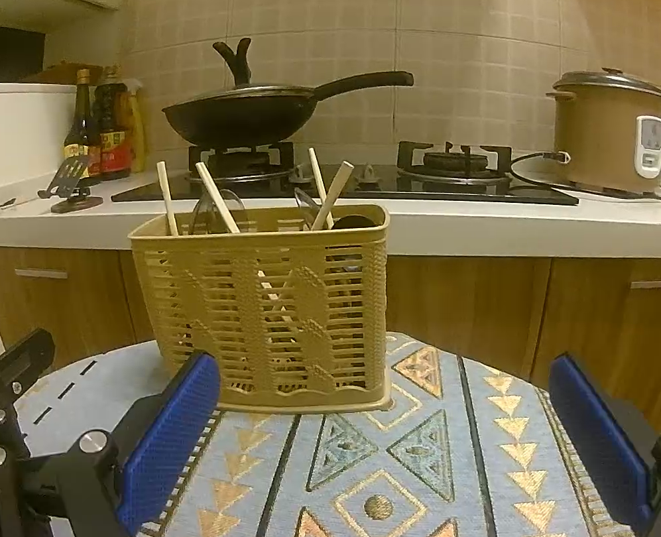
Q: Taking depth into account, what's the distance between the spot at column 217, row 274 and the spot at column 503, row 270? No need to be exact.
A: About 0.36 m.
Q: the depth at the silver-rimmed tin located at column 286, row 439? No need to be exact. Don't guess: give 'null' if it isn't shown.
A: null
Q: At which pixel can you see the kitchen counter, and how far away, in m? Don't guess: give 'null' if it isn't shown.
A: column 456, row 220, 0.45 m
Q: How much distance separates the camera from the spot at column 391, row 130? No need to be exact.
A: Somewhere near 0.98 m.
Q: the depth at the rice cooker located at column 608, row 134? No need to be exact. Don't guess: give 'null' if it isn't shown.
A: Approximately 0.61 m.
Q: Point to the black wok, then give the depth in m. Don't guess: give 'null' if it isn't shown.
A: column 250, row 114, 0.64 m
